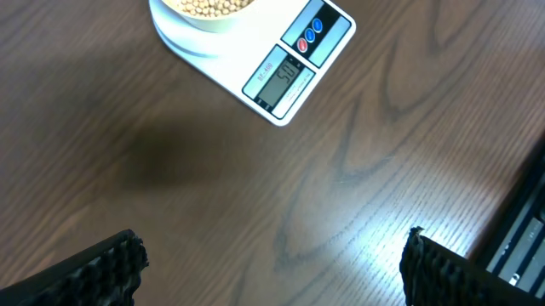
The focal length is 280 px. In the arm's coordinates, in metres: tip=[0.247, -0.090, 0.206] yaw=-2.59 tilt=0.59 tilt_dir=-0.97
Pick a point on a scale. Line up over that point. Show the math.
Scale: at (267, 59)
Going straight down, the gripper lands at: (279, 210)
Offset right in the picture: about -0.014 m
Offset up in the picture: about 0.164 m
Picture right, in the arm's axes = (cos(yaw), sin(yaw)) = (cos(-2.59), sin(-2.59)) = (-0.852, -0.524)
Picture up, in the arm's axes = (-sin(yaw), cos(yaw)) = (0.524, -0.852)
Move = offset right * picture right + offset up * picture up = -0.014 * (-0.852, -0.524) + 0.164 * (0.524, -0.852) = (0.098, -0.132) m
New position = tip + move = (0.247, -0.090) + (0.098, -0.132) = (0.345, -0.222) m
Length of the move = sqrt(0.098^2 + (-0.132)^2) = 0.164 m
Lined up before moving (within 0.02 m)? 0.164 >= 0.02, so no
